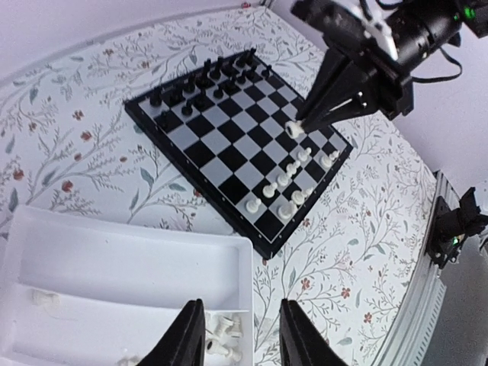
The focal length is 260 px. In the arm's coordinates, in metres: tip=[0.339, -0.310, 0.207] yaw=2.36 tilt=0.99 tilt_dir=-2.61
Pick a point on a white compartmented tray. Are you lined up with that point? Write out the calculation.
White compartmented tray: pixel (123, 280)
Going straight down, the gripper lands at: (180, 307)
Gap right in the image ≈ -0.064 m
Gap up in the image ≈ 0.024 m
Image right, in the arm's axes = (cos(yaw), sin(yaw)) = (cos(2.36), sin(2.36)) = (-0.710, 0.704)
Image up, in the arm's axes = (-sin(yaw), cos(yaw)) = (-0.704, -0.710)
Move = gap right × image right + gap up × image up = -0.064 × (-0.710, 0.704) + 0.024 × (-0.704, -0.710) = (0.029, -0.062) m
Goal = tip + move = (0.339, -0.310) + (0.029, -0.062) = (0.368, -0.372) m
Distance to move = √(0.029² + (-0.062)²) = 0.068 m
Lined up (within 0.02 m)? 0.068 ≥ 0.02, so no
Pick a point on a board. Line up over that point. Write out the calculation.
Board: pixel (231, 148)
Going straight down, the gripper lands at: (180, 307)
Gap right in the image ≈ 0.050 m
Gap up in the image ≈ 0.206 m
Image right, in the arm's axes = (cos(yaw), sin(yaw)) = (cos(2.36), sin(2.36)) = (-0.710, 0.704)
Image up, in the arm's axes = (-sin(yaw), cos(yaw)) = (-0.704, -0.710)
Move = gap right × image right + gap up × image up = 0.050 × (-0.710, 0.704) + 0.206 × (-0.704, -0.710) = (-0.181, -0.111) m
Goal = tip + move = (0.339, -0.310) + (-0.181, -0.111) = (0.158, -0.421) m
Distance to move = √((-0.181)² + (-0.111)²) = 0.212 m
Lined up to begin with (within 0.02 m)? 0.212 ≥ 0.02, so no
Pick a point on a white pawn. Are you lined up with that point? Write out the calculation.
White pawn: pixel (268, 191)
Going straight down, the gripper lands at: (180, 307)
Gap right in the image ≈ 0.101 m
Gap up in the image ≈ 0.148 m
Image right, in the arm's axes = (cos(yaw), sin(yaw)) = (cos(2.36), sin(2.36)) = (-0.710, 0.704)
Image up, in the arm's axes = (-sin(yaw), cos(yaw)) = (-0.704, -0.710)
Move = gap right × image right + gap up × image up = 0.101 × (-0.710, 0.704) + 0.148 × (-0.704, -0.710) = (-0.176, -0.034) m
Goal = tip + move = (0.339, -0.310) + (-0.176, -0.034) = (0.163, -0.344) m
Distance to move = √((-0.176)² + (-0.034)²) = 0.179 m
Lined up (within 0.02 m)? 0.179 ≥ 0.02, so no
